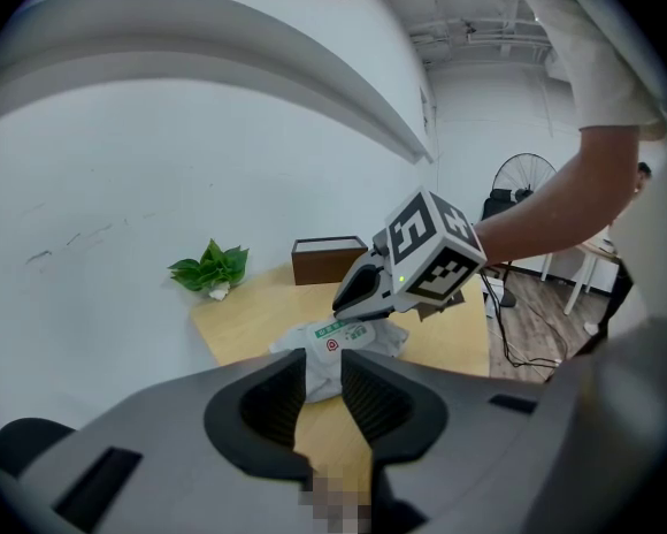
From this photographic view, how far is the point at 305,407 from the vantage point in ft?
0.617

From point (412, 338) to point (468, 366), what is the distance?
10.7 centimetres

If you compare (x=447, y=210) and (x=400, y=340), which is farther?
(x=400, y=340)

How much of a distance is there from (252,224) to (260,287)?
0.194m

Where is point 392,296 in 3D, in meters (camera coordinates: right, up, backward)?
(0.066, -0.033, -0.187)

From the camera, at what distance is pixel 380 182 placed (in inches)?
45.12

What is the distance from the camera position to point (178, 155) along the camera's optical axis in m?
0.283

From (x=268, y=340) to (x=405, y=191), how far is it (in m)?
1.883

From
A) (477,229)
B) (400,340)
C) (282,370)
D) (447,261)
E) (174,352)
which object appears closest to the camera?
(282,370)

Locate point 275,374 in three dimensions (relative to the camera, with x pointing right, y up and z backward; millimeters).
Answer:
(-25, -47, -66)

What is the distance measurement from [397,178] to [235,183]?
142.9cm

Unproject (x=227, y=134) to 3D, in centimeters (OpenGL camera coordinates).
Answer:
(-28.9, 36.7, -35.7)

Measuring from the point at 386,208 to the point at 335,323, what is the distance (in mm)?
1276

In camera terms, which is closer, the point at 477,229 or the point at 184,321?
the point at 477,229

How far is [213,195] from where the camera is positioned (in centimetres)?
38.2

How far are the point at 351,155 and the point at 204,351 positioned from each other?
1.064m

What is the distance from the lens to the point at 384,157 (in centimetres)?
114.7

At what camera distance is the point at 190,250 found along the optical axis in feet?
1.206

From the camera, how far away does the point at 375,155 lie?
1.036 m

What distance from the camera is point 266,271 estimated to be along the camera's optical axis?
22.34 inches

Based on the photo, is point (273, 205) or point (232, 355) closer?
point (232, 355)

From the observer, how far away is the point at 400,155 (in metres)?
1.425

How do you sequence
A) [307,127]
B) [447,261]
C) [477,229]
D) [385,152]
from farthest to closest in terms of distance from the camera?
[385,152]
[307,127]
[477,229]
[447,261]
